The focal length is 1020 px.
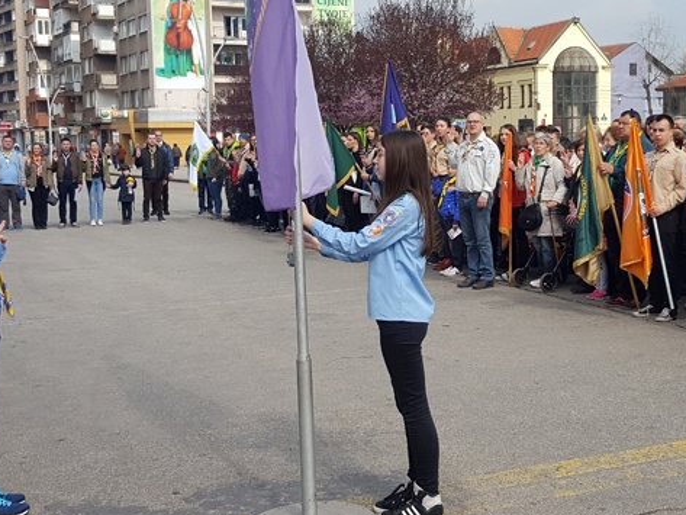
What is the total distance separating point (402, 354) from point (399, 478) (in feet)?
3.54

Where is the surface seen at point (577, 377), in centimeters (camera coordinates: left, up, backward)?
(-175, -90, -753)

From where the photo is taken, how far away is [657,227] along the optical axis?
985 centimetres

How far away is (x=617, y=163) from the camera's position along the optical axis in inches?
423

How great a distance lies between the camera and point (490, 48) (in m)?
56.5

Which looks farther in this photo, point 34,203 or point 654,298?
point 34,203

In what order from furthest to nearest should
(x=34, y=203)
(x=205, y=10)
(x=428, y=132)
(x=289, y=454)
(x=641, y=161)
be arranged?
1. (x=205, y=10)
2. (x=34, y=203)
3. (x=428, y=132)
4. (x=641, y=161)
5. (x=289, y=454)

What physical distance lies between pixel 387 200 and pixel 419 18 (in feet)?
156

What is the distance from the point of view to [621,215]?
10734 millimetres

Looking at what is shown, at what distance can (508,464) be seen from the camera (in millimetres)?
5641

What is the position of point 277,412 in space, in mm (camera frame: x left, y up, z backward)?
(426, -1041, -7059)

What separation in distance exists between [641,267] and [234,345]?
4.02m

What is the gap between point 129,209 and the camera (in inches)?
982

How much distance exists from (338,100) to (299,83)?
4486cm

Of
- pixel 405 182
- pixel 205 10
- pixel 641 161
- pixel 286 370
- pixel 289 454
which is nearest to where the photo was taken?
pixel 405 182

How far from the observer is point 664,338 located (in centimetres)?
887

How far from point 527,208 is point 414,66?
123 ft

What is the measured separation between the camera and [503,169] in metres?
12.7

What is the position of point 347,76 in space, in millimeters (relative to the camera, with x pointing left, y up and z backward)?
(-230, 8877, -49835)

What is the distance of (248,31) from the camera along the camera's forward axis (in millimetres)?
4842

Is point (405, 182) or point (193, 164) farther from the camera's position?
point (193, 164)

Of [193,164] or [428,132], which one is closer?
[428,132]

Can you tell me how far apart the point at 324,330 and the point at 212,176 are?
51.3ft
